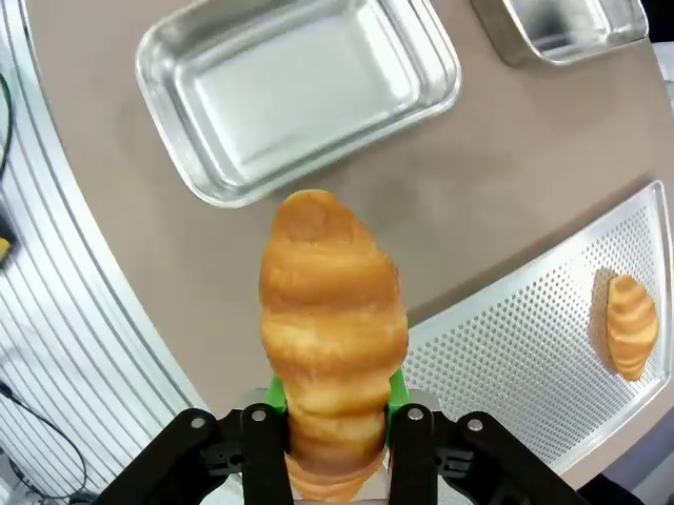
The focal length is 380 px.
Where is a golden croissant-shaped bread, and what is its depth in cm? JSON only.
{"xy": [333, 309], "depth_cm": 10.3}
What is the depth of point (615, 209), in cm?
30.3
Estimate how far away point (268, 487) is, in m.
0.074
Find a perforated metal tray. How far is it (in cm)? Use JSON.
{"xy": [516, 352], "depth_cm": 33.0}
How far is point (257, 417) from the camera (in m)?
0.101
